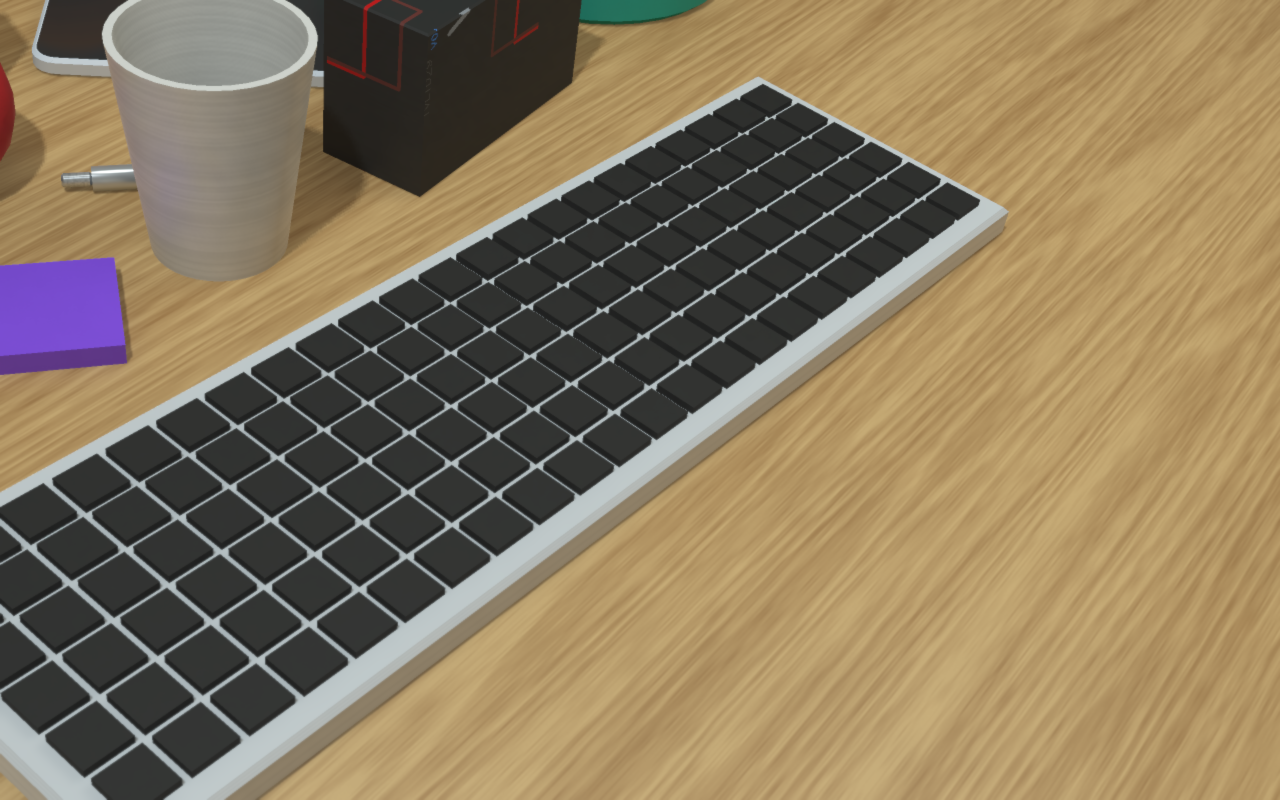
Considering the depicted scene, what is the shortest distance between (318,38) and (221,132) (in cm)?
18.1

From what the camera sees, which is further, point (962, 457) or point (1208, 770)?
point (962, 457)

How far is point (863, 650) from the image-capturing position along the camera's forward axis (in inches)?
20.57

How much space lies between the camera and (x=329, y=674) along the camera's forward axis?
47.0 centimetres

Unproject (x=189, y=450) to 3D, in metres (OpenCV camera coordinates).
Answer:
(-0.139, 0.016, 0.528)

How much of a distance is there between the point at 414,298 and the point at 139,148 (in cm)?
10.5

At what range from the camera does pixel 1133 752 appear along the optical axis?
506mm

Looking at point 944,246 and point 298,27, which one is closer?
point 298,27

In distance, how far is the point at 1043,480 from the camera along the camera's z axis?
1.941 ft

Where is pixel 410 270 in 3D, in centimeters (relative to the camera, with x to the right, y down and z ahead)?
(-8.2, -4.6, 61.1)

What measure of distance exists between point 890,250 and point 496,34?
0.175 meters

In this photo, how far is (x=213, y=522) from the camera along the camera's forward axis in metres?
0.504

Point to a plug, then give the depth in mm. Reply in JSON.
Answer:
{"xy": [102, 178], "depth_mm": 639}

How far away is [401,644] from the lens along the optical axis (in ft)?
1.585

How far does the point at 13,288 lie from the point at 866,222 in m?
0.315

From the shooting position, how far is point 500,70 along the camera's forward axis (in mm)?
682

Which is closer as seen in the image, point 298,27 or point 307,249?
point 298,27

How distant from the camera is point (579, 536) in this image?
52.8cm
